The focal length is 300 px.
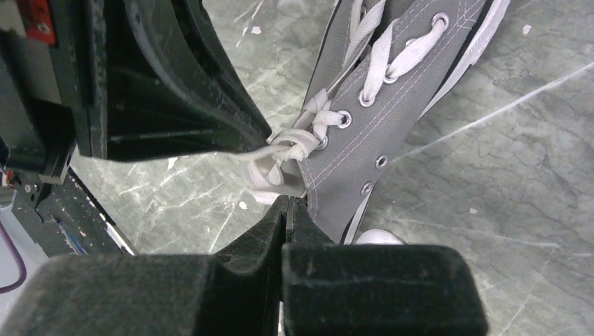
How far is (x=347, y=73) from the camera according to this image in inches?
6.01

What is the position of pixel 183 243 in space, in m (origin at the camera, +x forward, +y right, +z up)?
(0.290, -0.114, -0.074)

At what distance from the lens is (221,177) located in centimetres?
26.4

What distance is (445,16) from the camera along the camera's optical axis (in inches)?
5.58

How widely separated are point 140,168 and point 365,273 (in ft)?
1.052

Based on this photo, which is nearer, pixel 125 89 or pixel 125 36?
pixel 125 36

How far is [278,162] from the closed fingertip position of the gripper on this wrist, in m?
0.024

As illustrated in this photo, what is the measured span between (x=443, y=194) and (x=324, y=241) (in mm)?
134

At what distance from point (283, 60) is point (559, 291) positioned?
0.755 ft

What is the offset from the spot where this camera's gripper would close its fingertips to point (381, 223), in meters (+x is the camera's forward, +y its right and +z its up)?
(0.063, 0.061, -0.021)

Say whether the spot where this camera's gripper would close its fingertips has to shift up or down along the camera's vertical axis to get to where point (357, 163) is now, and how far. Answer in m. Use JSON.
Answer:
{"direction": "up", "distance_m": 0.020}

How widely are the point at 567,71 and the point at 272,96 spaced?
18.2 cm

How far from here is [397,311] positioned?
3.0 cm

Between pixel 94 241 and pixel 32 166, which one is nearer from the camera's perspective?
pixel 32 166

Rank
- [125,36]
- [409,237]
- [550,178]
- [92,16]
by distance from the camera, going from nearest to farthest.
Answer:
[92,16] < [125,36] < [550,178] < [409,237]

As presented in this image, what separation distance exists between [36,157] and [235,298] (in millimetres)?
105

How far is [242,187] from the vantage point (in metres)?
0.256

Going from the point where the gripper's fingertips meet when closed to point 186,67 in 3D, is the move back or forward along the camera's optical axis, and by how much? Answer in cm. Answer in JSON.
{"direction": "back", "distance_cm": 5.1}

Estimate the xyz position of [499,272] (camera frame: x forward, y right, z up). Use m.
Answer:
(0.185, 0.121, -0.065)

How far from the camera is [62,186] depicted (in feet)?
1.180

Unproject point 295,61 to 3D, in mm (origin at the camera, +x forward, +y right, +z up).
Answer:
(226, -5, 78)

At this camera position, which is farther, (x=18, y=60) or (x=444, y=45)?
(x=444, y=45)

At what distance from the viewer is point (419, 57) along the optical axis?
14.4 cm

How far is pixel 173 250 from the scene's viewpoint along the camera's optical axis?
29.7cm

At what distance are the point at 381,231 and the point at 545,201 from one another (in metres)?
0.096

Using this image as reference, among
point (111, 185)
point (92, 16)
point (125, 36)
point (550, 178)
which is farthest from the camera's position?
point (111, 185)

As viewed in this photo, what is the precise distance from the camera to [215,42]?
12.5cm
